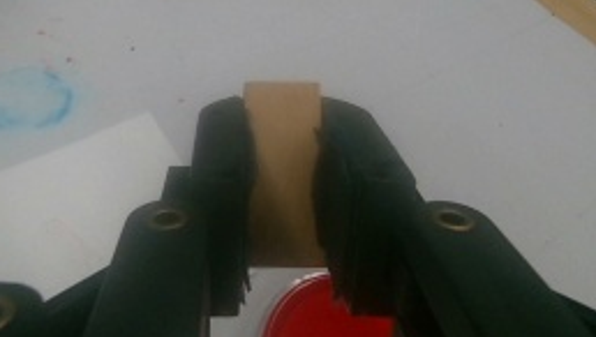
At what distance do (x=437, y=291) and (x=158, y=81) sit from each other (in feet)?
0.830

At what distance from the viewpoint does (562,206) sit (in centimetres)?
31.2

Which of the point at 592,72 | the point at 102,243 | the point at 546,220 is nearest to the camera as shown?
the point at 102,243

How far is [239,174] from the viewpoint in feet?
0.262

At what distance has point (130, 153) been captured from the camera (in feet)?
0.847

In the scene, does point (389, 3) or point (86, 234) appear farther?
point (389, 3)

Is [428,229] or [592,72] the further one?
[592,72]

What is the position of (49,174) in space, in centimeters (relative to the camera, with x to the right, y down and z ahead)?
(-12.5, 0.3, 24.0)

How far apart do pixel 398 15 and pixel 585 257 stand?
0.647ft

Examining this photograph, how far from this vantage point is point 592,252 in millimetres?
298

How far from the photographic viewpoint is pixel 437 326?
2.55 inches

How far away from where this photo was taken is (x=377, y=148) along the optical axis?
0.292 feet

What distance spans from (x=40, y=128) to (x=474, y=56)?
11.50 inches

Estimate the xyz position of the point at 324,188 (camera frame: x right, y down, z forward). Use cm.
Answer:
(0.5, 0.3, 9.4)

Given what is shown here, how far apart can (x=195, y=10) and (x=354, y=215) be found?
283mm

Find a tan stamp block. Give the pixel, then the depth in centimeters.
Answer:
(280,167), 9.9 centimeters

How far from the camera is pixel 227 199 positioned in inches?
3.08

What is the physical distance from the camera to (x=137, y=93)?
28.0 centimetres
